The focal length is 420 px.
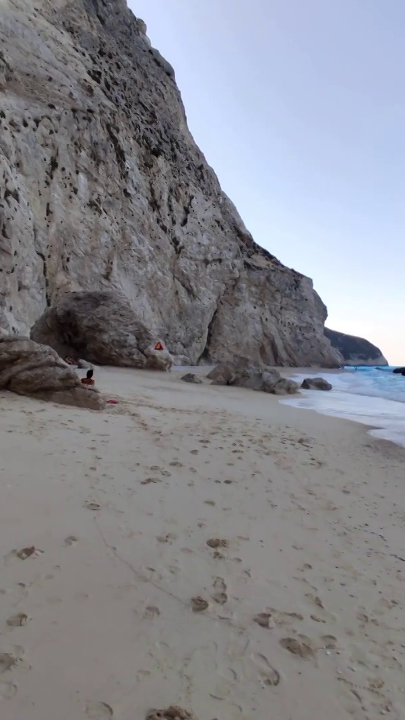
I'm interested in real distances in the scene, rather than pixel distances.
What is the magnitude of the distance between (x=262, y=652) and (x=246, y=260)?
144 feet

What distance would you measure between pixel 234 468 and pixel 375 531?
167cm

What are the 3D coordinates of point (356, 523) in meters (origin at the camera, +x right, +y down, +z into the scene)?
(1.39, 1.47, 3.84)

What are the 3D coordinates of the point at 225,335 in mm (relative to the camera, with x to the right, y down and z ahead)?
(2235, -2439, 40790)

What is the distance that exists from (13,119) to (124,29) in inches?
798

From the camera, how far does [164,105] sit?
38.0 metres

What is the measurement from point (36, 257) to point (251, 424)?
1740 cm

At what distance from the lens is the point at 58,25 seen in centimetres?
2770

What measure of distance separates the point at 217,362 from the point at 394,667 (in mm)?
38096

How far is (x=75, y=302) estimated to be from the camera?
19.8 meters

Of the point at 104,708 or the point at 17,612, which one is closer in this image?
the point at 104,708

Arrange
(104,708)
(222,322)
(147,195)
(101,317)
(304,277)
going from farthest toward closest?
(304,277), (222,322), (147,195), (101,317), (104,708)

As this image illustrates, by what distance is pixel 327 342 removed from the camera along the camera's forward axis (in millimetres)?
49370

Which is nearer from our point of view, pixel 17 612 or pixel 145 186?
pixel 17 612

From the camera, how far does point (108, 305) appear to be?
1962cm

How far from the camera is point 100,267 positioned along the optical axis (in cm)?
2636

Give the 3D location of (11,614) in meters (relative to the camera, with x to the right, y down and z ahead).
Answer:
(-0.94, 1.25, 2.17)

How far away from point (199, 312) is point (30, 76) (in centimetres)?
1952

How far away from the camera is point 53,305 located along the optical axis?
67.2ft

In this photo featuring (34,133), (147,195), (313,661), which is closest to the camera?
(313,661)

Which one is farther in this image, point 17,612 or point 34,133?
point 34,133

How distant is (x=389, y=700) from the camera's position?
1915 mm

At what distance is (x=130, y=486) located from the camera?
3958 millimetres
